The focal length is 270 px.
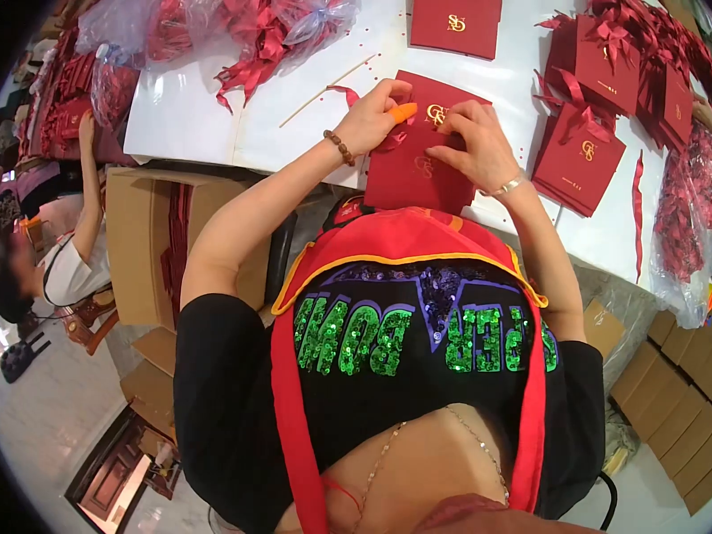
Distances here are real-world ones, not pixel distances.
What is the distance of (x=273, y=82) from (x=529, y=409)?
535 mm

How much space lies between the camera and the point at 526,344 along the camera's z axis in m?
0.158

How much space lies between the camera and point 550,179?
13.34 inches

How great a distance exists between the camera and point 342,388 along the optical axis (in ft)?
0.497

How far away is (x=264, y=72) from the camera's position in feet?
1.174

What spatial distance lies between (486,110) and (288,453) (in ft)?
1.181

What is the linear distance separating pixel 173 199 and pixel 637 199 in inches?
47.59

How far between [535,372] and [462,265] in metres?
0.095

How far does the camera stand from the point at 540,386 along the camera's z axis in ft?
0.455

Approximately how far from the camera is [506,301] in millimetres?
171

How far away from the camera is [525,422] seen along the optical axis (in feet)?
0.409

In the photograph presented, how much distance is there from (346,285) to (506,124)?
1.277 ft

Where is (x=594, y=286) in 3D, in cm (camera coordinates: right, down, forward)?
(166.2, 13.1, 137.2)

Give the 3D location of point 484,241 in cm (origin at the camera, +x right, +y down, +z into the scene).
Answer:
(14.7, -3.0, 28.9)

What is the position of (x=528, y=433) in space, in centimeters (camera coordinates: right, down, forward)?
(10.3, 10.3, 12.0)

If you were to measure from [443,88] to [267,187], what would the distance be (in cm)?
26.9

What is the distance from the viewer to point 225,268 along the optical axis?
0.261 m

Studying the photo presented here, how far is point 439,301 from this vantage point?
17.8cm
